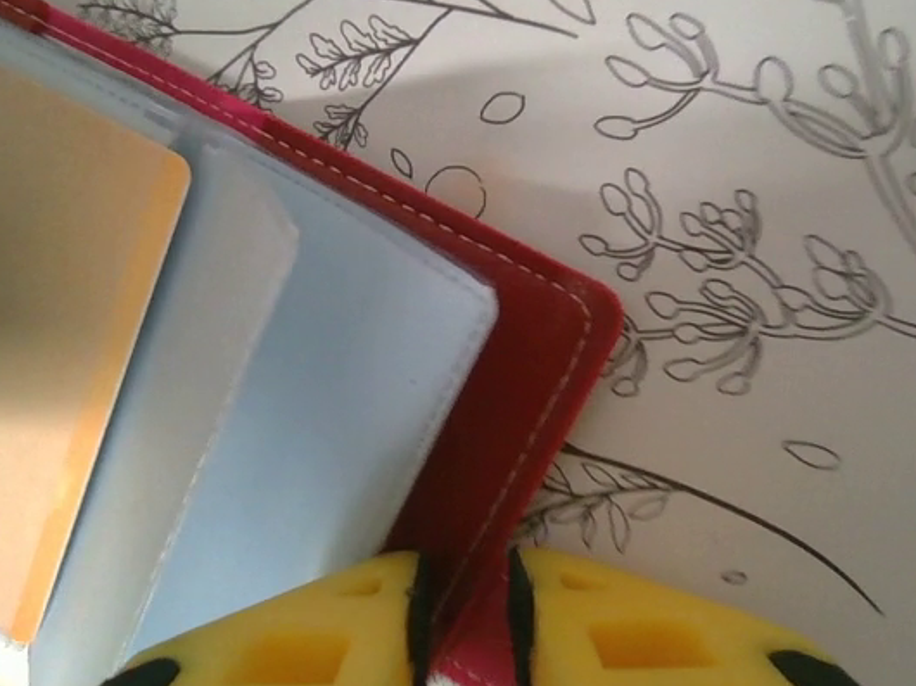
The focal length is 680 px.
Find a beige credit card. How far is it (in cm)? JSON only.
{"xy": [40, 206], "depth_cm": 9.7}
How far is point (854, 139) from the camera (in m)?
0.083
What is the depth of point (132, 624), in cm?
10.4
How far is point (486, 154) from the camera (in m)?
0.095
